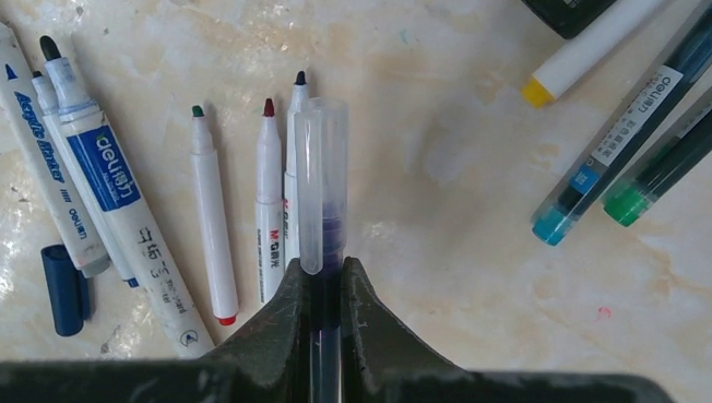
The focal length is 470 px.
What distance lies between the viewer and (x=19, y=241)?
19.2 cm

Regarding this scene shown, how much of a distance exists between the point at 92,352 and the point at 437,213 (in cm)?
17.2

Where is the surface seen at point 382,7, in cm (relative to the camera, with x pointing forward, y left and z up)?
(13.7, -0.8, 5.6)

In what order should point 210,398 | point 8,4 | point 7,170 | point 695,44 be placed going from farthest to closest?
point 7,170 > point 8,4 > point 695,44 > point 210,398

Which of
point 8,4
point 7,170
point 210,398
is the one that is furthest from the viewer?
point 7,170

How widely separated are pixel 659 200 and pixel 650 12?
5.9cm

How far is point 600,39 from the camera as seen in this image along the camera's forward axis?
0.413ft

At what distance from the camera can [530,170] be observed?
152mm

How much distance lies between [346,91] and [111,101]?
82mm

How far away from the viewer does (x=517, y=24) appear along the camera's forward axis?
13.5 centimetres

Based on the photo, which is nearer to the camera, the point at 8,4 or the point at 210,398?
the point at 210,398

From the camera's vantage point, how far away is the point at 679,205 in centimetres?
15.0

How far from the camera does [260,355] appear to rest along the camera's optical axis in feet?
0.243

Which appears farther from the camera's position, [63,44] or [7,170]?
[7,170]

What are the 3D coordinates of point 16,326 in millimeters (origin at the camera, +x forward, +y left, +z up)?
(214, 158, -58)

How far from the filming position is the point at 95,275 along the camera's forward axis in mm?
185

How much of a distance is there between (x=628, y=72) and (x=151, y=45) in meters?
0.146

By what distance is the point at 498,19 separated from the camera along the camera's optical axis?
135 mm

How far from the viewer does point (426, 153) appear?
154mm

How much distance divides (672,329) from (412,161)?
0.112 metres

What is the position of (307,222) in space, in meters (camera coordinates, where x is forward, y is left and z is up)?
(0.117, 0.012, -0.005)

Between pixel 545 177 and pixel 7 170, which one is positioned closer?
pixel 545 177

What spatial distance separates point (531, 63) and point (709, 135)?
53 millimetres
